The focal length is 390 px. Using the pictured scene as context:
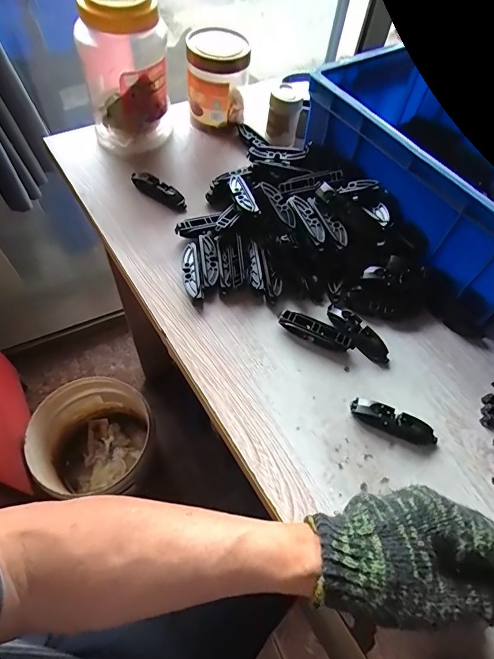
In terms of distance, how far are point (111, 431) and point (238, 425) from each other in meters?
0.811

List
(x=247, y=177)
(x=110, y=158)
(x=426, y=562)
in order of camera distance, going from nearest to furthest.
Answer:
(x=426, y=562), (x=247, y=177), (x=110, y=158)

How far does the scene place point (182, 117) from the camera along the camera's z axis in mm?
626

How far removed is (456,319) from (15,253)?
1.125 metres

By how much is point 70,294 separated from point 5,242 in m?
0.294

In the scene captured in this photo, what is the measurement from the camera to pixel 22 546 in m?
0.264

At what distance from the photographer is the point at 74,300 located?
133.2 centimetres

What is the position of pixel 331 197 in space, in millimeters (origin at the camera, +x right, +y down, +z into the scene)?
(93, -146, 435)

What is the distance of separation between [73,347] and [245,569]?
1.049 m

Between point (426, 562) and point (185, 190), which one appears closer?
point (426, 562)

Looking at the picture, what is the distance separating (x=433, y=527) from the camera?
0.814 feet

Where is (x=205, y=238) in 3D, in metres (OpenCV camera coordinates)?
(-0.049, -0.107, 0.463)

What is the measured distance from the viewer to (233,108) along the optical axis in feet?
1.873

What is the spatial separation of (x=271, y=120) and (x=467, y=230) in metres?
0.327

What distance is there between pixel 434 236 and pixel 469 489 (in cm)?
25.4

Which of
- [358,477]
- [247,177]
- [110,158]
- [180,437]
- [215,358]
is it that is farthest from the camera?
[180,437]

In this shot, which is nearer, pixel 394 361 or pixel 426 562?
pixel 426 562

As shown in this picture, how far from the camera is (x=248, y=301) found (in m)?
0.439

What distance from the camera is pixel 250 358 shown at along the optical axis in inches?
15.73

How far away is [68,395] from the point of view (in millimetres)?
903

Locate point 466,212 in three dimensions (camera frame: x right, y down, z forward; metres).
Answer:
(0.210, -0.112, 0.376)

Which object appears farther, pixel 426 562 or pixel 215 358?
pixel 215 358

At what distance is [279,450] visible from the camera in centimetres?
35.5
